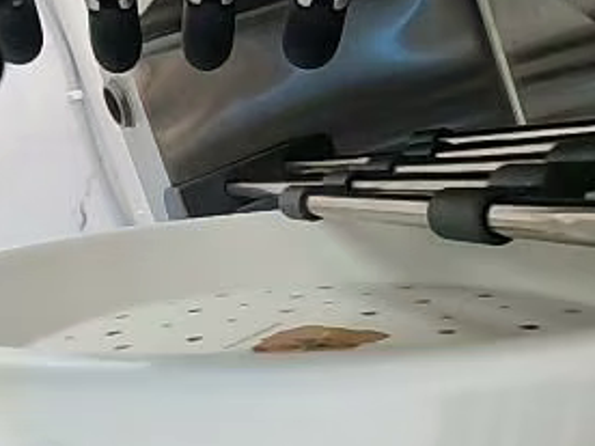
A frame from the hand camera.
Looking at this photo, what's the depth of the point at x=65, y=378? Somewhere near 9.2 centimetres.
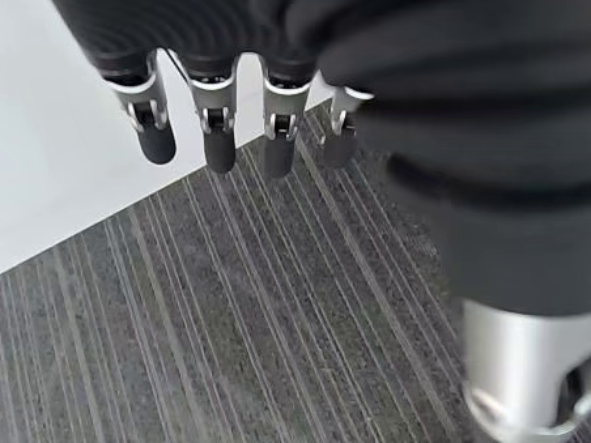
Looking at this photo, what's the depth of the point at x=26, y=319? Somewhere near 67.4 centimetres.
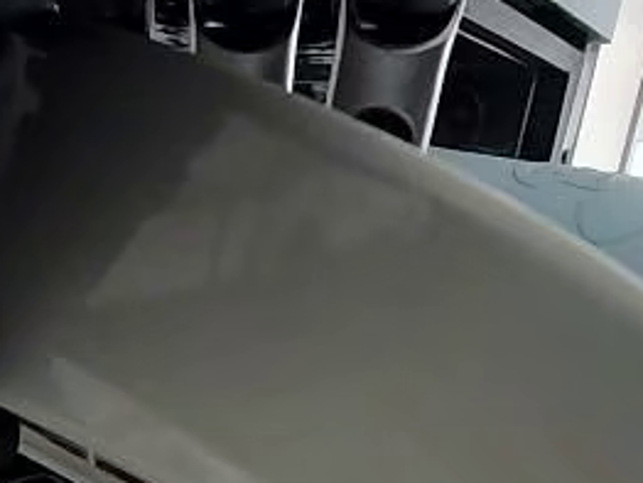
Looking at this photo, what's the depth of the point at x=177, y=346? Somewhere near 8.2 centimetres.
